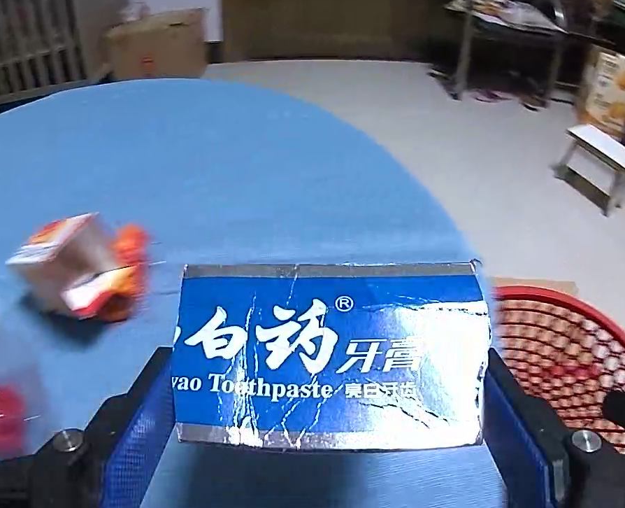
Please report the distance between the lens and pixel (68,146). Report lengths in meters.
0.463
Estimate the distance between the camera and pixel (240,329). Report lengths in meters.
0.111
How far is pixel (449,9) from where the picture was taken in meters?
1.884
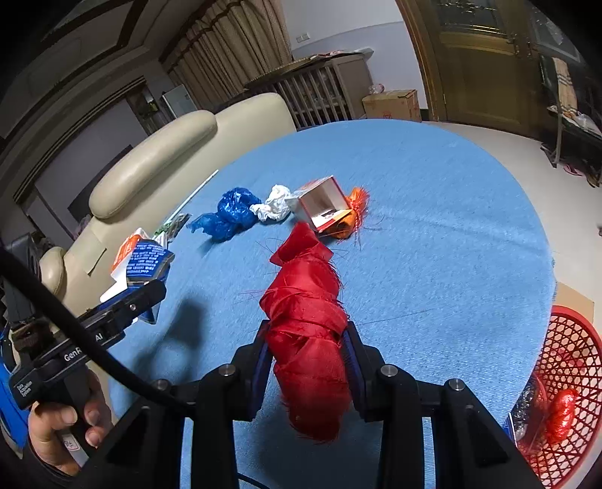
Please report the distance between the lens and pixel (152,172). Report lengths in meters.
0.545
Estimate the distance between the camera and pixel (371,234). Report lengths in meters.
0.262
How far is pixel (298,117) from where the picture was taken in meters?
2.003
